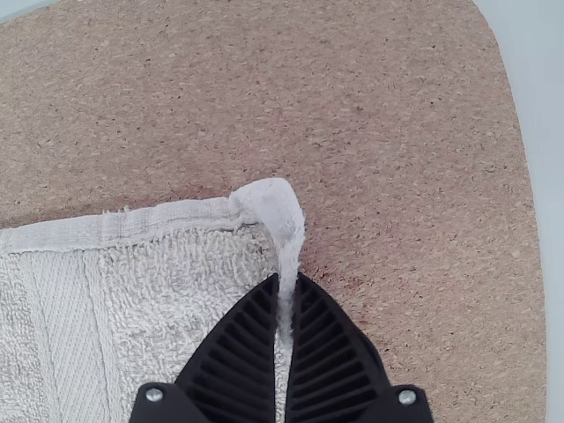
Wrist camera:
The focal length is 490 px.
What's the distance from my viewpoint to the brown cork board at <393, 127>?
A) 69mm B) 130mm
B) 130mm
